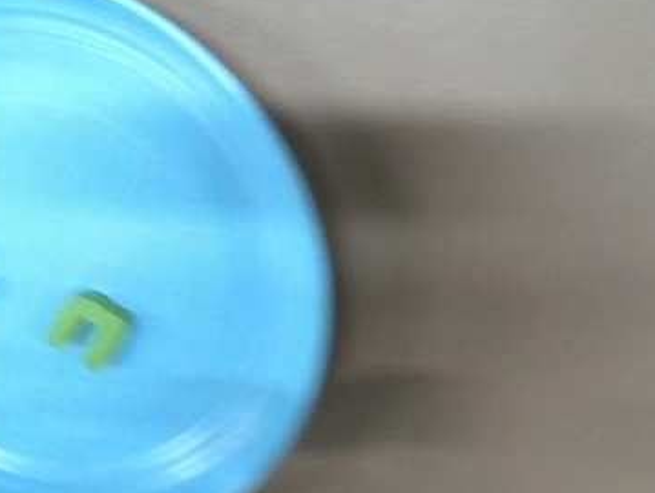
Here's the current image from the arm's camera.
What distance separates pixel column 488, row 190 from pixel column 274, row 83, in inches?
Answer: ~2.9in
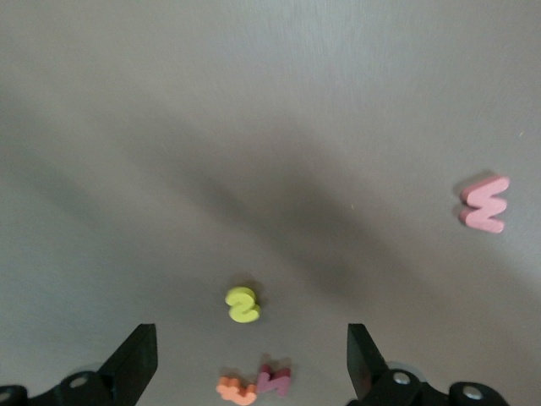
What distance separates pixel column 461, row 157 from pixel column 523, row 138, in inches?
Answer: ~1.4in
